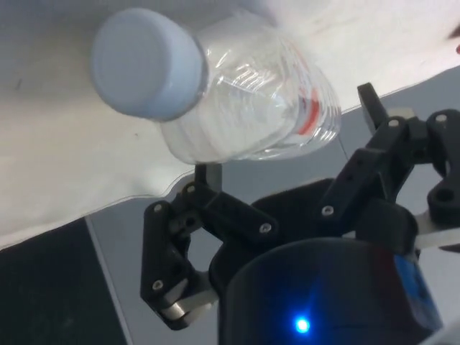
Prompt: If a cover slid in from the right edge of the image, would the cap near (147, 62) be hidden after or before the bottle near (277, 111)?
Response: after

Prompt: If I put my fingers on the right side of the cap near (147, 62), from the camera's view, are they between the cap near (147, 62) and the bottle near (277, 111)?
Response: yes

